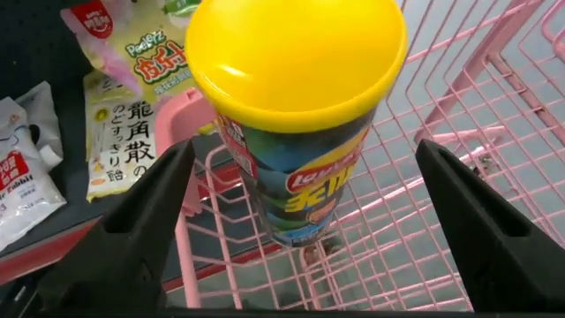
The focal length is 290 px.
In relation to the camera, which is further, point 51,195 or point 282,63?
point 51,195

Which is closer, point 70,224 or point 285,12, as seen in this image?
point 285,12

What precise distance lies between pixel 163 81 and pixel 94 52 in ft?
0.262

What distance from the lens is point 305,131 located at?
76 millimetres

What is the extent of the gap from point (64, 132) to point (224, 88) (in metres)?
0.580

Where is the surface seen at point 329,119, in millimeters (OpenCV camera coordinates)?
(13, -11, 74)

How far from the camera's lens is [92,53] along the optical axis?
33.3 centimetres

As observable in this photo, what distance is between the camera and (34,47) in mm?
479

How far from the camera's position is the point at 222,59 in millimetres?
77

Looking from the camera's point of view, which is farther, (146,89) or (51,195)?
(51,195)

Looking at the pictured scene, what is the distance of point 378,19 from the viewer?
8.1 centimetres

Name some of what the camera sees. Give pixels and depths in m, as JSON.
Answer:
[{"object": "can", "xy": [296, 124], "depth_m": 0.074}]

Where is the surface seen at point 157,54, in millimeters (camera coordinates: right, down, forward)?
(-143, -127, 331)

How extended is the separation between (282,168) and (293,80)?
35 mm

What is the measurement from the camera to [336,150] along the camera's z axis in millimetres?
96

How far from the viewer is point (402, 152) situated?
90.3cm

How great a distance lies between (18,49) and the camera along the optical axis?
47.5 centimetres

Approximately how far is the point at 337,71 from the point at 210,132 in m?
0.383
